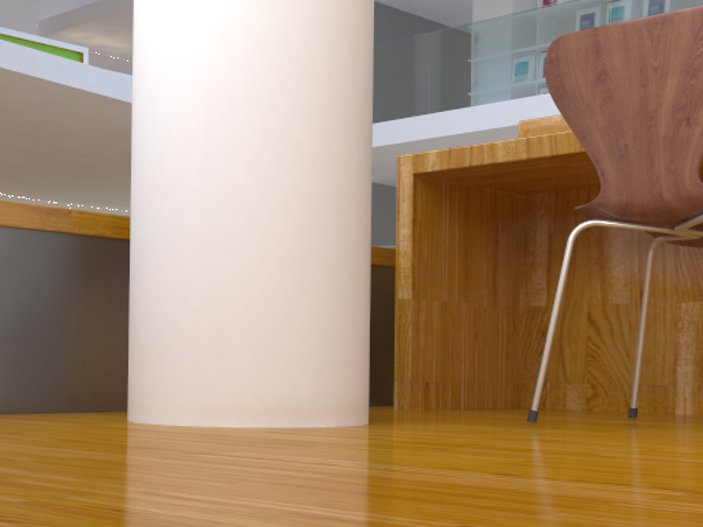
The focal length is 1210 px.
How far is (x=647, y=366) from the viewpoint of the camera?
2.92 meters

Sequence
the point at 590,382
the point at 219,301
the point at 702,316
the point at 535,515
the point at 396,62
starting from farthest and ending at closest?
the point at 396,62 → the point at 590,382 → the point at 702,316 → the point at 219,301 → the point at 535,515

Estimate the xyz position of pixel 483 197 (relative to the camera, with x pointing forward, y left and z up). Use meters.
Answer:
(3.07, -0.33, 0.16)

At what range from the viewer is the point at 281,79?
1.98m

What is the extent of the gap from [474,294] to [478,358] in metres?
0.16

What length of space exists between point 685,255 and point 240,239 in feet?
4.36

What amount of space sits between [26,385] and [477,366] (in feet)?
3.83

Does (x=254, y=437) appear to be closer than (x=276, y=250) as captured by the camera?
Yes

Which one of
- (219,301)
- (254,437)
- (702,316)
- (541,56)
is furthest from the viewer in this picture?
(541,56)

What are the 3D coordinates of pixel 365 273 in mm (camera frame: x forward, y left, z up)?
(2100, -23, -18)

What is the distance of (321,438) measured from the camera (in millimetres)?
1658

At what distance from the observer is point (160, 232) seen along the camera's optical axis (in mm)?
2003

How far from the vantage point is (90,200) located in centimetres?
1509

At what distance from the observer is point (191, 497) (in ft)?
2.94

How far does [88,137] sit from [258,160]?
394 inches

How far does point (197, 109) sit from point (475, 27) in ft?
29.9

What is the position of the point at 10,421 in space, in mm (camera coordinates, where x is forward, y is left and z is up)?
(2017, 579, -267)

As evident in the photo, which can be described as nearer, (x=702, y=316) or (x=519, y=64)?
(x=702, y=316)

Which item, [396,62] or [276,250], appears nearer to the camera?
[276,250]

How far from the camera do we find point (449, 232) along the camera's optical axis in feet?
9.71

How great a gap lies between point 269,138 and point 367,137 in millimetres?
223

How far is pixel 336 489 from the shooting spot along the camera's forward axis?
0.98 m

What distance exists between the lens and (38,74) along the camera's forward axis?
383 inches
